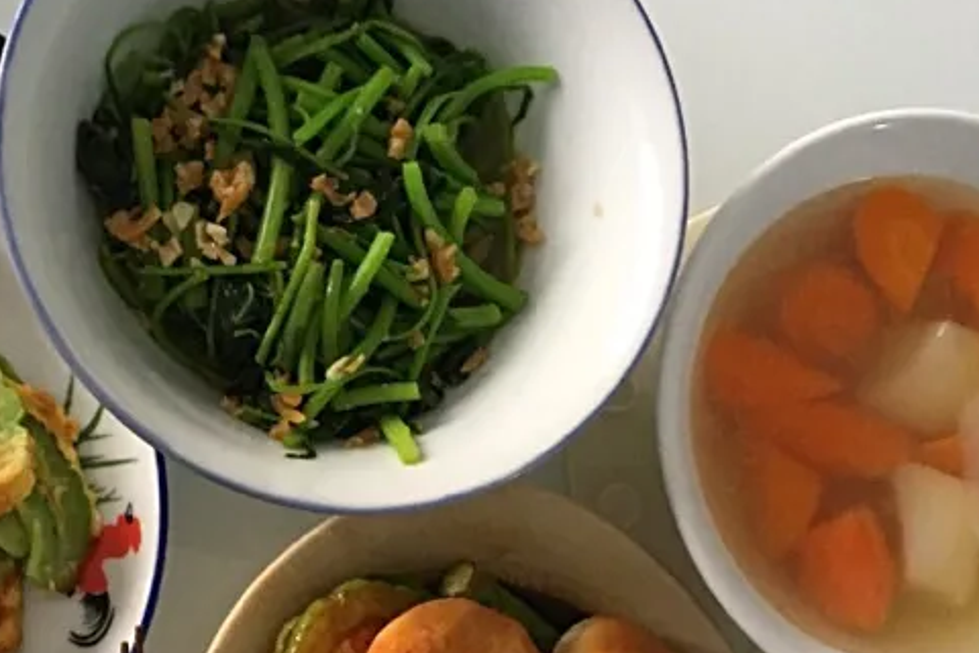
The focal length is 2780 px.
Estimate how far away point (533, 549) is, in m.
0.800
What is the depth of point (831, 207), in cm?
78.8
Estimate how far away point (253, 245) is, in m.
0.767
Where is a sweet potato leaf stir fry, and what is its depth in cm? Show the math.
Location: (315, 207)
Edges: (164, 23), (457, 382)
Span in the image = √((457 - 164)² + (382 - 23)²) = 463 px
Actual span ≈ 12.8 cm
Depth = focal length × actual span / span in the image = 2780 × 12.8 / 463 = 76.9 cm
